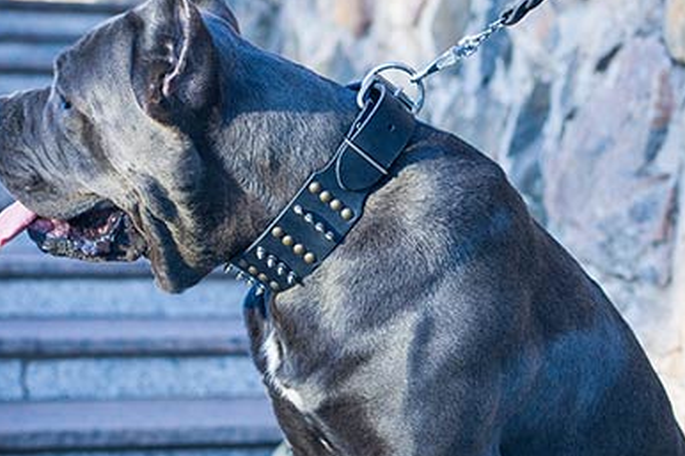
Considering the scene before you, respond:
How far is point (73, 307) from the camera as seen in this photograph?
17.8 feet

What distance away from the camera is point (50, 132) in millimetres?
2454

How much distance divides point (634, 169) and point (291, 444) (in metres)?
1.55

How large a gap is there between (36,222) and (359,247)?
615 millimetres

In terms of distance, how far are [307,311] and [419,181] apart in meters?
0.26

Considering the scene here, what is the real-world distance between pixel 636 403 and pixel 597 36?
171 centimetres

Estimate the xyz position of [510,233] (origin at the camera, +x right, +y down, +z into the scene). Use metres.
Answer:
(0.26, 0.01, 2.35)

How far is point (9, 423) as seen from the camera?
4.57 m

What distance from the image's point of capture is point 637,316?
3747mm

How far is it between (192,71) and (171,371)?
2909mm

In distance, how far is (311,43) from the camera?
634 centimetres

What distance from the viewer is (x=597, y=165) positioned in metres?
3.89

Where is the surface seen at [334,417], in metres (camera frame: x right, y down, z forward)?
(-0.01, 0.28, 2.26)

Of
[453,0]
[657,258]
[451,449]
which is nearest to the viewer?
[451,449]

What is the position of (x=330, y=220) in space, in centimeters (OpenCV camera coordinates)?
(-2, -1, 228)

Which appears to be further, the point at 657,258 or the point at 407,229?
the point at 657,258

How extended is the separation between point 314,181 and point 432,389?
14.3 inches

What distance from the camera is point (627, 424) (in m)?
2.48

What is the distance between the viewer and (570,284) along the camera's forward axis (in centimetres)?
247

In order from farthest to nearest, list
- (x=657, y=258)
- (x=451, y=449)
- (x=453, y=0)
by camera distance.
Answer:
(x=453, y=0)
(x=657, y=258)
(x=451, y=449)

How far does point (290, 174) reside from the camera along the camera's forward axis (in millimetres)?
2332

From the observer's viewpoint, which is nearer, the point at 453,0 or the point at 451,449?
the point at 451,449

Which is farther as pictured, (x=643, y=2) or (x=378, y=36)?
(x=378, y=36)
